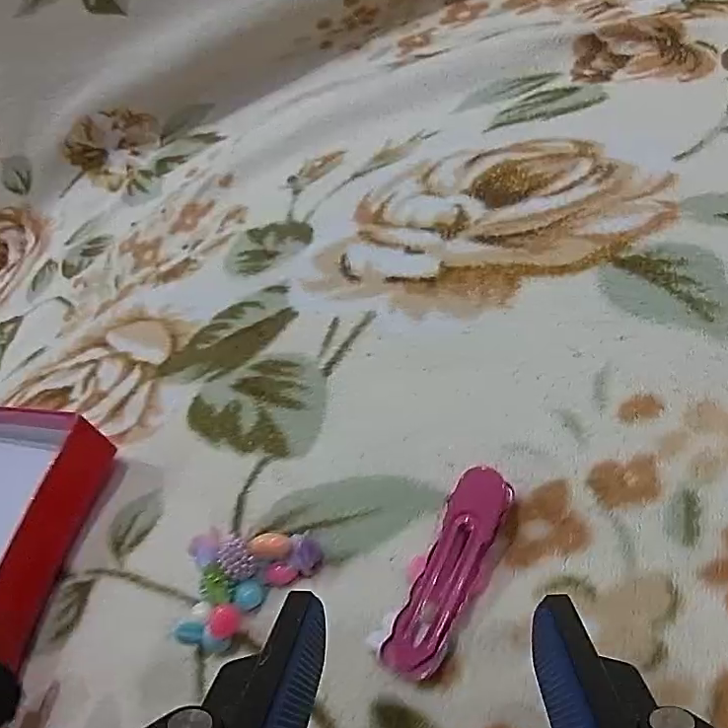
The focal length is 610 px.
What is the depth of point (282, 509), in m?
0.20
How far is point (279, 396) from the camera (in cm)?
23.7
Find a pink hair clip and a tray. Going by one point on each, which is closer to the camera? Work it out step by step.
Pink hair clip: at (448, 573), depth ≈ 15.9 cm
Tray: at (36, 524), depth ≈ 21.7 cm
Depths: 15.9 < 21.7
Closer: pink hair clip
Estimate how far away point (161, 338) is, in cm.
31.1
